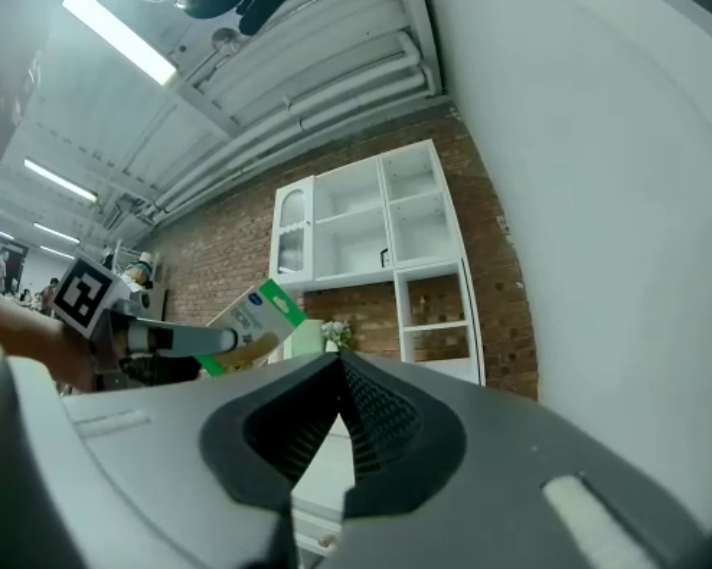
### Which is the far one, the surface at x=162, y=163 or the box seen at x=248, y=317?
the surface at x=162, y=163

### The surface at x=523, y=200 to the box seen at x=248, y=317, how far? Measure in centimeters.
108.0 cm

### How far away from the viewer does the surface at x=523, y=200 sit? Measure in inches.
30.5 in

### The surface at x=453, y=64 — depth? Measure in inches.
34.5 in

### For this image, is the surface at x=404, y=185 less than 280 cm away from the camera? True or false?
true

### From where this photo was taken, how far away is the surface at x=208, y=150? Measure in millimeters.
1884 mm

